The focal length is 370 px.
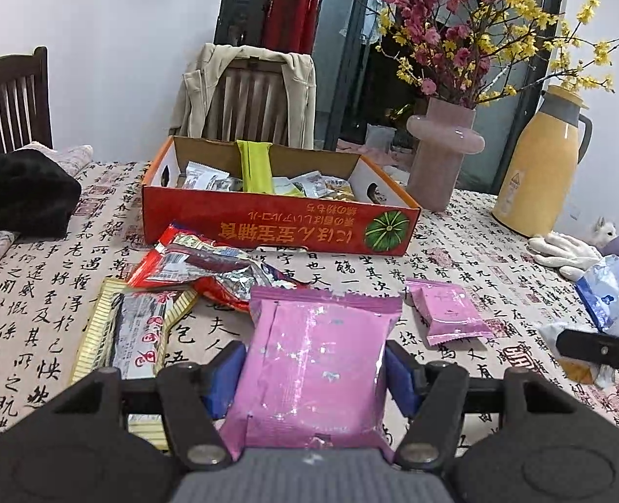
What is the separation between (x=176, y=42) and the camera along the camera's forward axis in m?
1.478

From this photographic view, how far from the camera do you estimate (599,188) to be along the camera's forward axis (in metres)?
2.075

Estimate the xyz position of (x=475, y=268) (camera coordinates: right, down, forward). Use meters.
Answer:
(0.228, 0.023, 0.467)

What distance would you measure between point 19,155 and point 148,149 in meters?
1.389

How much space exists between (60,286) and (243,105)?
1129 mm

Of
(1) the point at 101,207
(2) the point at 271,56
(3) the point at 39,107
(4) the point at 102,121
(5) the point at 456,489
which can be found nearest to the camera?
(5) the point at 456,489

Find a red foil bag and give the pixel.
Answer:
(207,271)

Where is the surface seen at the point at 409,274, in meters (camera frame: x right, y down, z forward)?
(0.119, 0.027, 0.422)

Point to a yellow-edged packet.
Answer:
(134, 330)

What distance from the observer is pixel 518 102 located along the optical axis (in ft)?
7.211

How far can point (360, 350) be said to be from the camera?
0.437 feet

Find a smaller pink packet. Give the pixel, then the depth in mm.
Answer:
(449, 318), 325 mm

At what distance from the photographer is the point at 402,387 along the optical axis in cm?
10.5

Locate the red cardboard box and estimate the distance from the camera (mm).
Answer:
[271,227], 394 mm

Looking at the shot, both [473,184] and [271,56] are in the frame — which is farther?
[473,184]

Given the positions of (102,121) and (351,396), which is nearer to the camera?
(351,396)

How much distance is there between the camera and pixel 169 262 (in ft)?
1.005

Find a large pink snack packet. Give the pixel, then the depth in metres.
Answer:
[315, 364], 0.127 metres

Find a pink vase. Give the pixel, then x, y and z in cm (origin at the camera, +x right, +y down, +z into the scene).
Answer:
[443, 159], at (23.1, -16.0, 59.2)

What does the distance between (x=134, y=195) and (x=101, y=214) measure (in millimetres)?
78

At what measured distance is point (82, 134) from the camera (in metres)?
1.443

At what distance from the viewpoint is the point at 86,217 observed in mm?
399

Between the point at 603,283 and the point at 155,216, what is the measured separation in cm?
62.0
